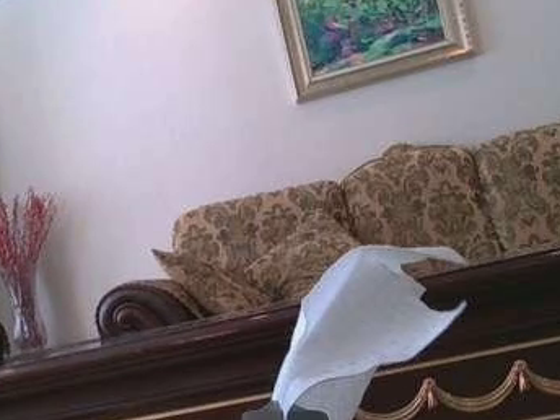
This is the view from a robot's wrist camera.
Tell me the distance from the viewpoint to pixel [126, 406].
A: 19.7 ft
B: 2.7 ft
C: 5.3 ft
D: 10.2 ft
B
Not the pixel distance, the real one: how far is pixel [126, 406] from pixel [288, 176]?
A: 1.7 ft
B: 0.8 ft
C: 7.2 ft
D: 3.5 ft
C
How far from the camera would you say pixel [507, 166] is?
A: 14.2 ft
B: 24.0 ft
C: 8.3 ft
C
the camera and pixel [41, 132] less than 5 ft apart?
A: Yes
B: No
B
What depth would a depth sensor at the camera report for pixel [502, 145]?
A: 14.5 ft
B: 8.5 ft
B
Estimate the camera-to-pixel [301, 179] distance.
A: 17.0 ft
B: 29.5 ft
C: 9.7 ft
C
